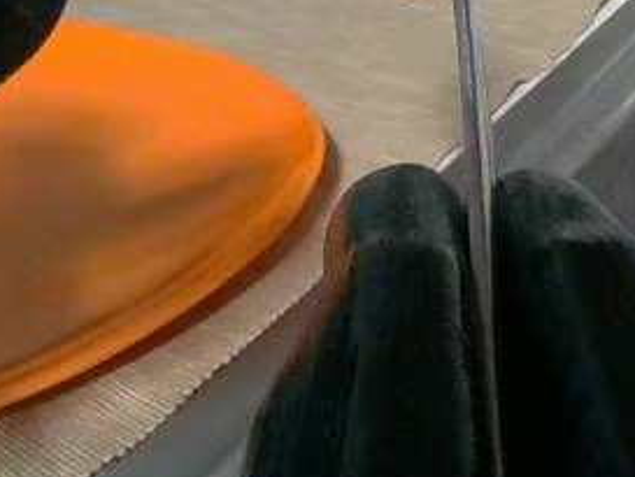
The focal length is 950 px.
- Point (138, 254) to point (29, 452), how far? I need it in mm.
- roughly 64 mm
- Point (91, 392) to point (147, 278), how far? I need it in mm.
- roughly 33 mm
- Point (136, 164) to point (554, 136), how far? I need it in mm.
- roughly 137 mm
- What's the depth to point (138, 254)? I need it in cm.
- roughly 26.6 cm
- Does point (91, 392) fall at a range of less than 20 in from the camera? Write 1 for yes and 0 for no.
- 1
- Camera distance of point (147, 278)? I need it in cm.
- roughly 25.3 cm
